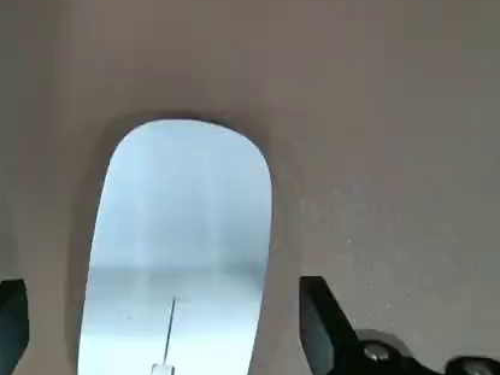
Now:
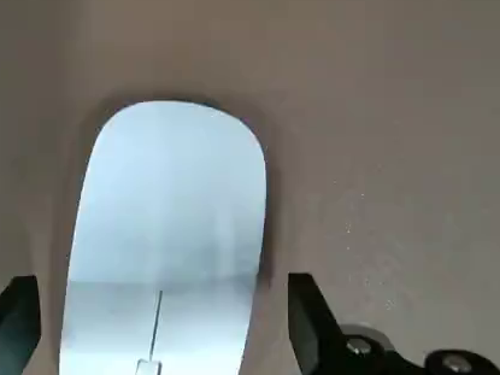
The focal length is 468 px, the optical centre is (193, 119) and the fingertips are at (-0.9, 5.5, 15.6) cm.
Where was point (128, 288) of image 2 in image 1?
[143, 294]
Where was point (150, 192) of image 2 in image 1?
[163, 205]
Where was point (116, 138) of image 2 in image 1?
[130, 156]
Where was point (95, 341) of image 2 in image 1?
[112, 338]
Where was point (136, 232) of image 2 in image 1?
[150, 243]
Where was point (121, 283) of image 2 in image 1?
[136, 289]
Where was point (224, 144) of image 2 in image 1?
[232, 160]
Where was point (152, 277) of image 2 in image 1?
[166, 284]
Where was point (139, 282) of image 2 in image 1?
[153, 289]
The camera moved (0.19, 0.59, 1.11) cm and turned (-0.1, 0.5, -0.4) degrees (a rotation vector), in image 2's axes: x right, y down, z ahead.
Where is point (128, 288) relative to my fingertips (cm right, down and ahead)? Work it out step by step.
Same point in image 1: (143, 294)
Lens distortion: small
Without the rotation = (143, 294) rotated by (0.1, -0.5, 0.4) degrees = (138, 293)
Shift in x = 138 − 128 = 10 px
Pixels from centre = 138 − 193 = -55 px
Depth = (focal length × move right − pixels from centre × move ahead) ÷ shift = (468 × 0.19 − (-55) × 1.11) ÷ 10 = (88.92 − (-61.05)) ÷ 10 = 149.97 ÷ 10 = 15.0 cm
Right of the camera = (x − centre x) × depth ÷ focal length = (128 − 193) × 15.0 ÷ 468 = -2.1 cm
Down from the camera = (y − centre y) × depth ÷ focal length = (288 − 119) × 15.0 ÷ 468 = 5.4 cm
From the fingertips = (right, down, depth) − fingertips = (-2.1, 5.4, 15.0) − (-0.9, 5.5, 15.6) = (-1.2, -0.1, -0.6) cm
Would closing now pinch that exact spot? yes
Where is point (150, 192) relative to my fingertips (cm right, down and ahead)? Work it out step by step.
Same point in image 1: (163, 205)
Lens distortion: small
Without the rotation = (163, 205) rotated by (0.1, -0.5, 0.4) degrees = (158, 204)
Shift in y = 204 − 192 = 12 px
Pixels from centre = 204 − 119 = 85 px
Depth = (focal length × move down − pixels from centre × move ahead) ÷ shift = (468 × 0.59 − 85 × 1.11) ÷ 12 = (276.12 − 94.35) ÷ 12 = 181.77 ÷ 12 = 15.1 cm
Right of the camera = (x − centre x) × depth ÷ focal length = (150 − 193) × 15.1 ÷ 468 = -1.4 cm
Down from the camera = (y − centre y) × depth ÷ focal length = (192 − 119) × 15.1 ÷ 468 = 2.4 cm
From the fingertips = (right, down, depth) − fingertips = (-1.4, 2.4, 15.1) − (-0.9, 5.5, 15.6) = (-0.5, -3.1, -0.5) cm
Would closing now pinch that exact spot? no
